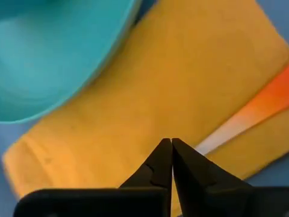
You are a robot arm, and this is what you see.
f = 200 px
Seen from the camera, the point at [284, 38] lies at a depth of 4 inches.
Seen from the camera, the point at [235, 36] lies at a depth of 4 inches.
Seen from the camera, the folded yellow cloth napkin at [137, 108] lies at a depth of 5 inches.
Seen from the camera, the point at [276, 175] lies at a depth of 4 inches.
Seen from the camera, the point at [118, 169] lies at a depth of 6 inches.
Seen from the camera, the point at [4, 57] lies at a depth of 8 inches.
